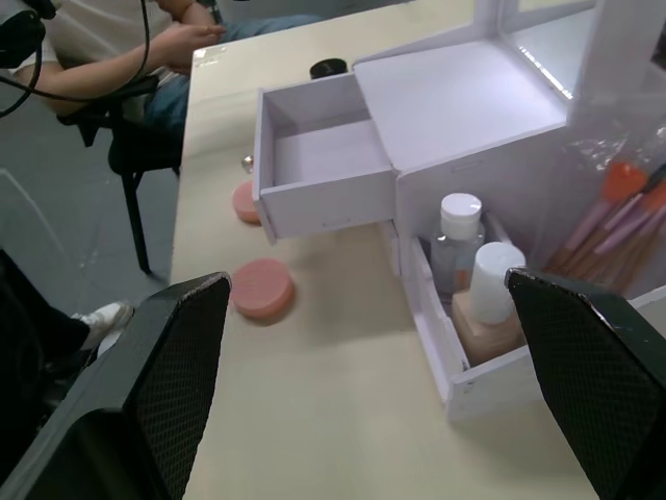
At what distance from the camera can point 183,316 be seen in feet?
0.24

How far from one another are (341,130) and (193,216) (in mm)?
188

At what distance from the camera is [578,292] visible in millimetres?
76

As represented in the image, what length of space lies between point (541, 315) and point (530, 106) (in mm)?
233

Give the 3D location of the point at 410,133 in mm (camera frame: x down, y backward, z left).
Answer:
(-77, -280, -53)

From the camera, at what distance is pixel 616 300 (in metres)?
0.07

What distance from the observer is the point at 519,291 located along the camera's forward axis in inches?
3.85

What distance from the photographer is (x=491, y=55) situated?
1.082 ft

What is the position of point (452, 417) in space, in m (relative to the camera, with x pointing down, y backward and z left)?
(0.111, -0.264, -0.077)

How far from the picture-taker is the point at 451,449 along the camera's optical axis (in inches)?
10.15

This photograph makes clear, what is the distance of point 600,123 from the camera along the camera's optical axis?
24.0 cm

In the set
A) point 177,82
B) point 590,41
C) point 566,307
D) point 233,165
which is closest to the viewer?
point 566,307

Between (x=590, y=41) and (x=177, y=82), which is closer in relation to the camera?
(x=590, y=41)

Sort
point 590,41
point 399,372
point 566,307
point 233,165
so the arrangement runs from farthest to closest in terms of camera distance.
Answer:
point 233,165, point 399,372, point 590,41, point 566,307

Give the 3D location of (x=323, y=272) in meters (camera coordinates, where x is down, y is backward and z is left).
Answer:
(0.024, -0.366, 0.010)

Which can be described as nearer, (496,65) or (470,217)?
(470,217)

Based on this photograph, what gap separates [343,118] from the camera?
15.09 inches

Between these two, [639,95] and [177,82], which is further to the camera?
[177,82]

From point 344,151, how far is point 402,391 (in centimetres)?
19.9

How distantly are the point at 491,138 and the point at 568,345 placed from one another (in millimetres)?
210

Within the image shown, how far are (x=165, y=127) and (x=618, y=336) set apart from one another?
1153mm

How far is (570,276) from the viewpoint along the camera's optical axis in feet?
0.94

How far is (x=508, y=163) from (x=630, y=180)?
7.4cm
